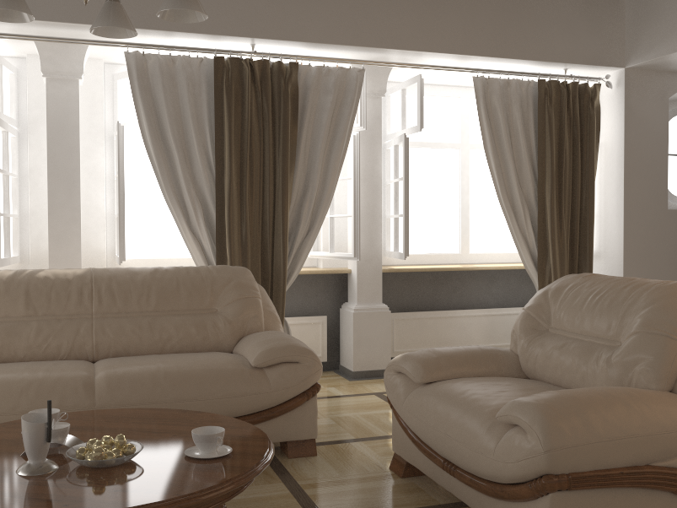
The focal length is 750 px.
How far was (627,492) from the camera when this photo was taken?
235 cm

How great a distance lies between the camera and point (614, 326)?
9.40 ft

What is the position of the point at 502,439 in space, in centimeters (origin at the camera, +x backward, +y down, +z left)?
(-248, 61, -54)

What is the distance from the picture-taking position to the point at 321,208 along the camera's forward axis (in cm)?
504

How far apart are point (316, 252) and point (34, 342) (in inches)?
97.7

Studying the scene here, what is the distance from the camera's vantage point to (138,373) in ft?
11.2

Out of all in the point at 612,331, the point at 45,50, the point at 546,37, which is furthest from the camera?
the point at 546,37

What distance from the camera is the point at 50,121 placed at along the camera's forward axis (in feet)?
15.8

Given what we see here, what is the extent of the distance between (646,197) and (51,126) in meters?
4.30

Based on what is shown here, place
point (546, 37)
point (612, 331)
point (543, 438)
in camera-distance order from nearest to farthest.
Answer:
point (543, 438), point (612, 331), point (546, 37)

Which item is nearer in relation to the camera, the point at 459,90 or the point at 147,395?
the point at 147,395

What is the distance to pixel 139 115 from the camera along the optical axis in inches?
183

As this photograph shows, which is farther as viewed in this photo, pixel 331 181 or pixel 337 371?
pixel 337 371

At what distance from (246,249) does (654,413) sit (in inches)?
115

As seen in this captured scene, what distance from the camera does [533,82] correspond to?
5.53m

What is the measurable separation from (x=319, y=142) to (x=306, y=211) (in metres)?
0.47

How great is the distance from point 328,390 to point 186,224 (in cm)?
148

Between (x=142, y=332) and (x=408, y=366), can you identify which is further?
(x=142, y=332)

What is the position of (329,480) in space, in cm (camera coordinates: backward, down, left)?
(-329, 99, 4)

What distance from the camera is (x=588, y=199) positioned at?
5598mm

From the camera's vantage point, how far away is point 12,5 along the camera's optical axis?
2409 millimetres

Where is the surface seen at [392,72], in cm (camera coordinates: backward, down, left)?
(-574, -139, -41)

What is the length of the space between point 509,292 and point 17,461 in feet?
15.5
